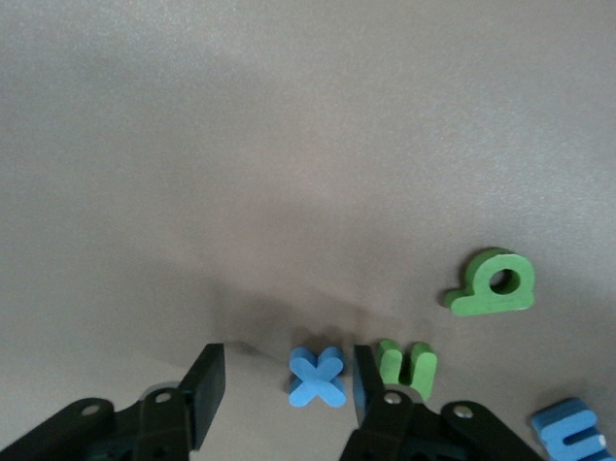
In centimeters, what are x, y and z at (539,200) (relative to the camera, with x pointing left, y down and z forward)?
(-8.9, -1.2, 14.3)

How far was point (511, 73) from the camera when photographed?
0.435 feet

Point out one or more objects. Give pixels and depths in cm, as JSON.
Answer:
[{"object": "green b-shaped letter", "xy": [493, 285], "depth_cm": 15.1}]

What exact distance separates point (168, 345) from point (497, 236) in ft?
0.468

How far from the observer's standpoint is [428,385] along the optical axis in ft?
0.506

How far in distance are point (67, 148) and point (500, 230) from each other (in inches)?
6.64

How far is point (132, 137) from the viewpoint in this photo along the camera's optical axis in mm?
140

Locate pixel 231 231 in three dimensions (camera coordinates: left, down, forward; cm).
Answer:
(3.0, 0.0, 14.8)

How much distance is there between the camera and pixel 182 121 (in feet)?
0.456

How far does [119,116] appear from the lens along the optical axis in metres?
0.139

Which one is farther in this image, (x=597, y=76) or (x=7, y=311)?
(x=7, y=311)

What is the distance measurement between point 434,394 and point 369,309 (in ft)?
0.166

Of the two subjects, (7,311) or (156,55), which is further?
(7,311)

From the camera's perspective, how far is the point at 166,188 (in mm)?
145

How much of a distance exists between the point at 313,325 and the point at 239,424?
0.060 meters

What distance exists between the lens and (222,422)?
168mm

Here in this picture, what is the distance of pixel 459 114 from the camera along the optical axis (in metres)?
0.136
